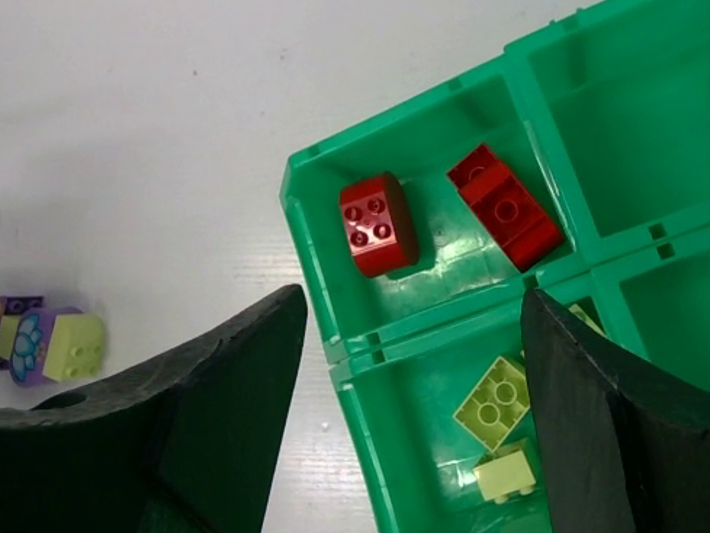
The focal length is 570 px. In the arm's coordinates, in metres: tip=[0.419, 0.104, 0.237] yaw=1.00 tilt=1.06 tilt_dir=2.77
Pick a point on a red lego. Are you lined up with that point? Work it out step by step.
Red lego: at (372, 204)
Going straight down, the gripper lands at: (543, 310)
Error right in the image ≈ -0.094 m
Error up in the image ≈ 0.063 m
Image right, in the arm's axes = (cos(yaw), sin(yaw)) = (cos(1.00), sin(1.00)) = (0.540, 0.841)
Image up, in the arm's axes = (-sin(yaw), cos(yaw)) = (-0.841, 0.540)
Move = error right × image right + error up × image up = -0.094 × (0.540, 0.841) + 0.063 × (-0.841, 0.540) = (-0.104, -0.045) m
New position = tip + move = (0.419, 0.104) + (-0.104, -0.045) = (0.315, 0.059) m
Length of the move = √((-0.104)² + (-0.045)²) = 0.113 m
Lined up (within 0.02 m)? 0.113 ≥ 0.02, so no
